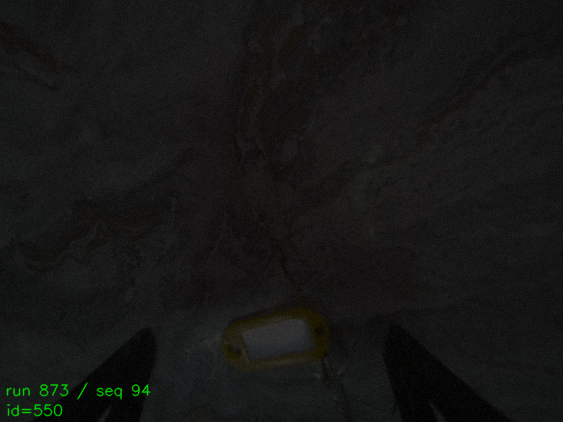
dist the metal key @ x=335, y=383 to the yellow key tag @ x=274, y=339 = 33 millimetres
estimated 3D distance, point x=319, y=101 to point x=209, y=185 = 53 millimetres
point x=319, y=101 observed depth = 88 millimetres
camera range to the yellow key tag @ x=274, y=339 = 105 millimetres
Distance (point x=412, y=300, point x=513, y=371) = 48 millimetres
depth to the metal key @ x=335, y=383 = 109 millimetres
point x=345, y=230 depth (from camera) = 96 millimetres
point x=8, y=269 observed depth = 114 millimetres
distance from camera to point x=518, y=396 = 103 millimetres
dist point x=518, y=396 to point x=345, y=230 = 95 millimetres
